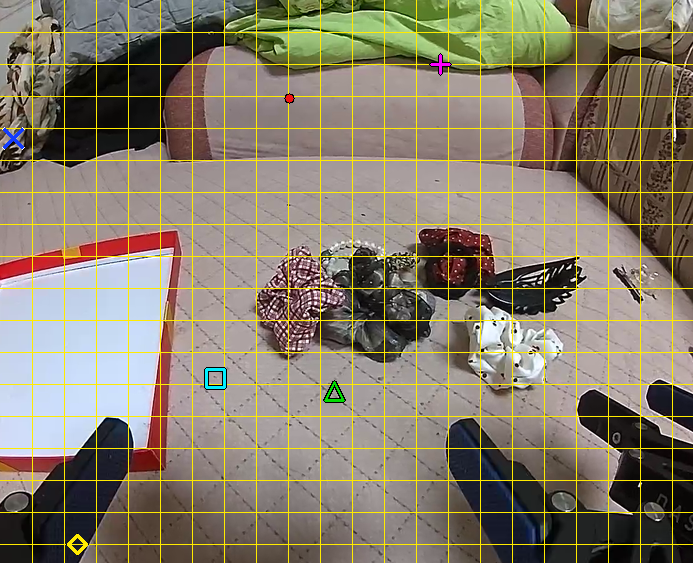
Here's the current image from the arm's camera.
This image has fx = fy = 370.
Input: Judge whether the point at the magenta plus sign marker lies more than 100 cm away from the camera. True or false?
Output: False
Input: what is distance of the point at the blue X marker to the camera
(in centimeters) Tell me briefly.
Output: About 54.6 cm.
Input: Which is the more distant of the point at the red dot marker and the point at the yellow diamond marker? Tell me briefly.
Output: The point at the red dot marker, I'd say.
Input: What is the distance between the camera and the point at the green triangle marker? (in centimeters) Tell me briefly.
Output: Roughly 26.6 cm.
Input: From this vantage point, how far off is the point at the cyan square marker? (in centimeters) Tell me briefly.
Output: About 26.4 cm from the camera.
